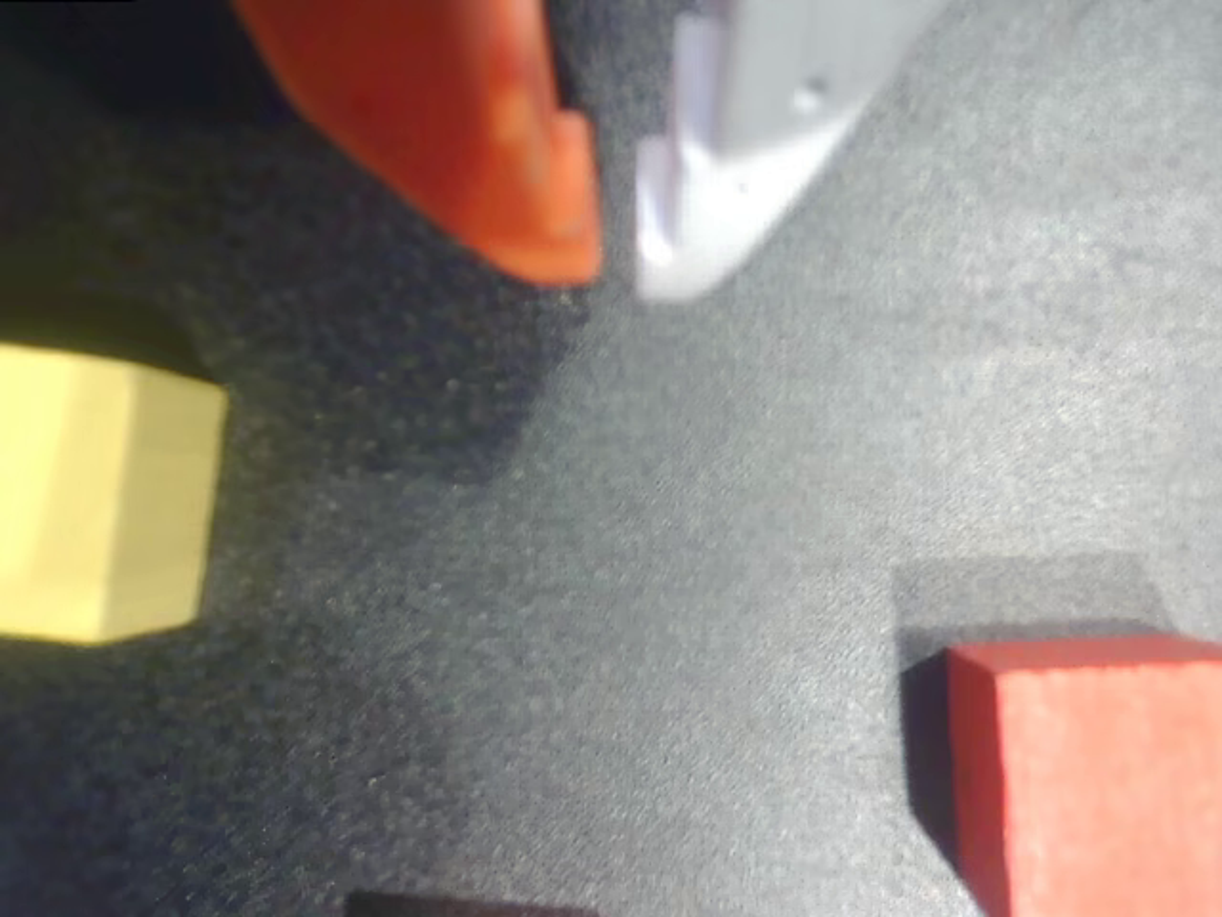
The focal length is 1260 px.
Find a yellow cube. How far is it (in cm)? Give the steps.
Location: (107, 440)
Edge pixels: (85, 643), (115, 360)
Span in pixels = √((115 − 85)² + (643 − 360)²) = 285 px
Physical span ≈ 3.1 cm
Depth = focal length × physical span ÷ span in pixels = 1260 × 3.1 ÷ 285 = 13.7 cm
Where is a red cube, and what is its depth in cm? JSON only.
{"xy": [1083, 740], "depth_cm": 12.8}
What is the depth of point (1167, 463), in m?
0.16
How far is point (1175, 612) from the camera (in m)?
0.16
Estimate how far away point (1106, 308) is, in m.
0.16
